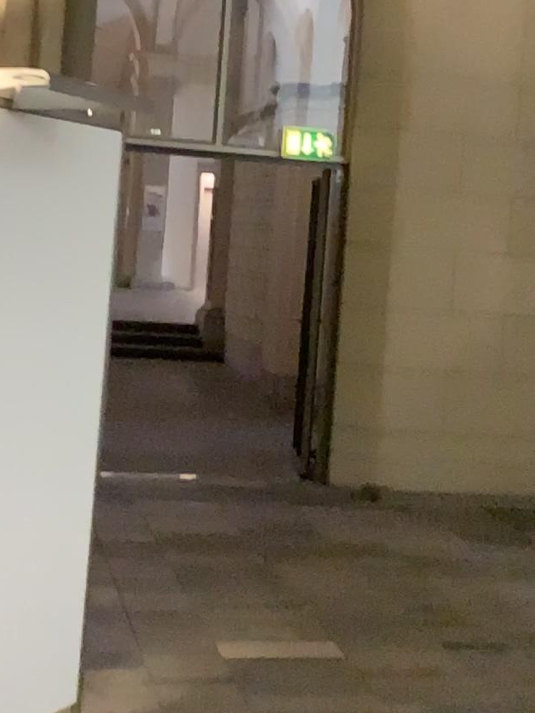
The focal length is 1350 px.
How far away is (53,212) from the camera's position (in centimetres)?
390

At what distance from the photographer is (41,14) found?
4085 millimetres

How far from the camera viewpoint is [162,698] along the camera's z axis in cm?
466

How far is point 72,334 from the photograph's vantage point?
403 centimetres
